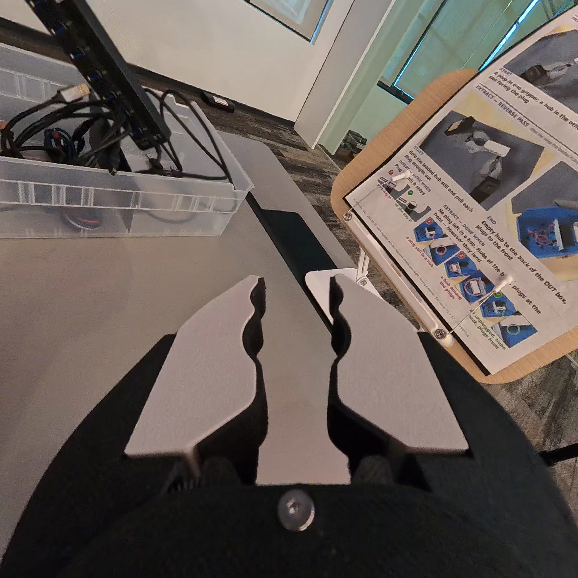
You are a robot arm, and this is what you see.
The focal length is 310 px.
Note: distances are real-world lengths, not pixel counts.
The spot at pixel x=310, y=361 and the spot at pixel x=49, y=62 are 482 mm apart.
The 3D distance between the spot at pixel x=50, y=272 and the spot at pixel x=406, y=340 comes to 362 mm.
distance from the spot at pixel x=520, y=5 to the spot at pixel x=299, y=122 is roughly 3312 mm
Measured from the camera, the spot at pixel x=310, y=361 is 404 mm away.
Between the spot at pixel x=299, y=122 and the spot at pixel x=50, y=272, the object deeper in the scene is the spot at pixel x=299, y=122.
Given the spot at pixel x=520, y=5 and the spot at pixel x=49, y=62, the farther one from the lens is the spot at pixel x=520, y=5.
